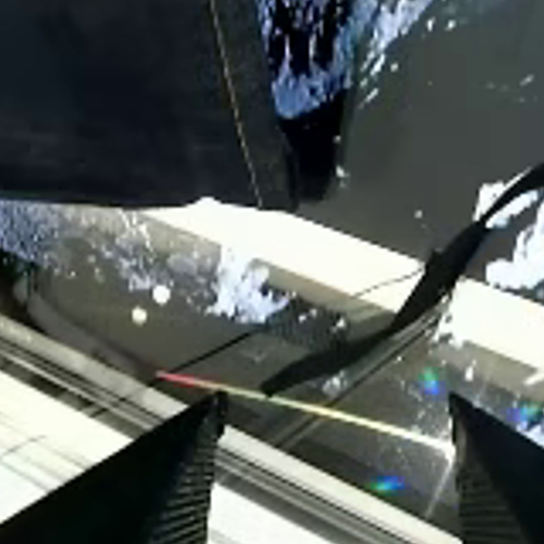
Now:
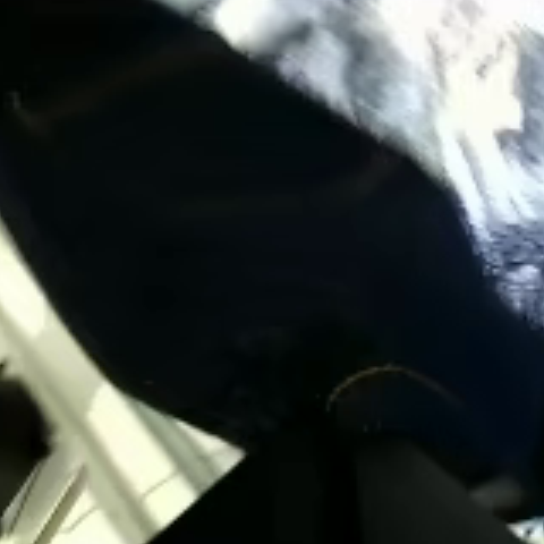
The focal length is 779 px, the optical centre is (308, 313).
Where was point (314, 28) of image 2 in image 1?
out of view
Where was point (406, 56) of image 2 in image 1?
out of view
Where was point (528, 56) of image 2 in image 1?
out of view
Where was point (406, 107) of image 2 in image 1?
out of view
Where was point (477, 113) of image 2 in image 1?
out of view
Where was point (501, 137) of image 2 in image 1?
out of view
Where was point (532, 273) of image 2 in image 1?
out of view
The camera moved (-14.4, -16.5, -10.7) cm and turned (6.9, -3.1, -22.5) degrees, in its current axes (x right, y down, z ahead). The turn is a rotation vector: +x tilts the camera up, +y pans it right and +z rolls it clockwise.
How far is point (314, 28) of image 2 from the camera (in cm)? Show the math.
Match in image 1: out of view, so can't triangulate
Depth ~ 52.0 cm
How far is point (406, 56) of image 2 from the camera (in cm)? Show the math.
Match in image 1: out of view, so can't triangulate
Depth ~ 48.2 cm
